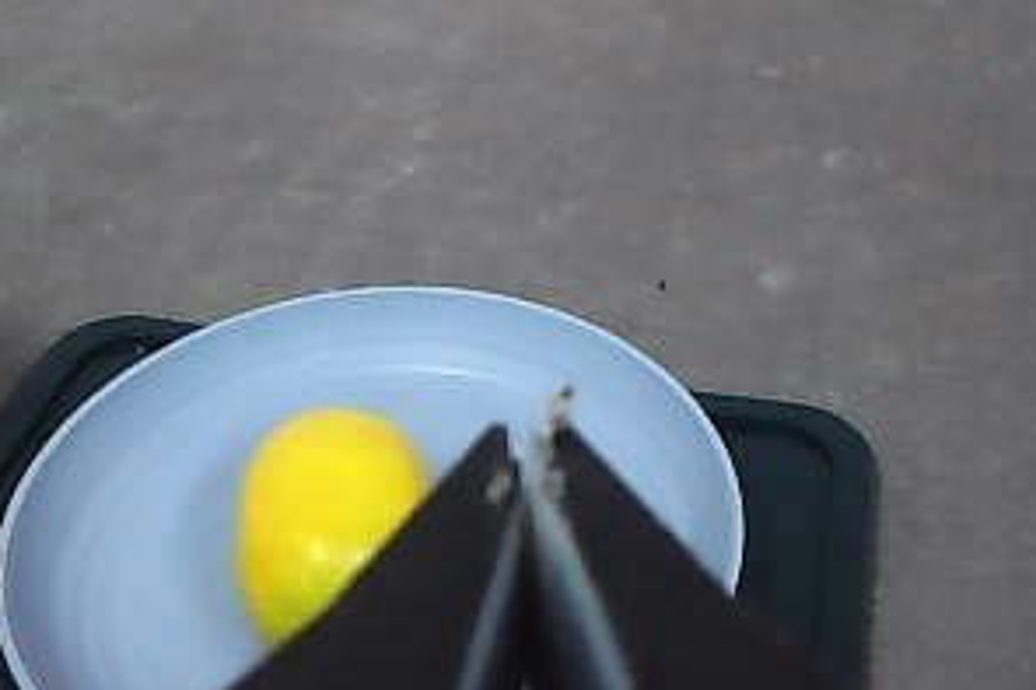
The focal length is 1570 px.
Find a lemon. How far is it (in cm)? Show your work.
Pixel: (330, 485)
Endpoints: (239, 584), (387, 420)
Span in the image = √((387 - 239)² + (584 - 420)²) = 221 px
True span ≈ 5.5 cm
Distance = focal length · true span / span in the image = 1570 · 5.5 / 221 = 39.1 cm
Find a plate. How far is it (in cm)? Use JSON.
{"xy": [127, 632], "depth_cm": 42.1}
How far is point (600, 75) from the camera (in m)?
0.688
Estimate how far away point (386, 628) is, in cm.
9.3
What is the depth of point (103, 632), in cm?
42.0
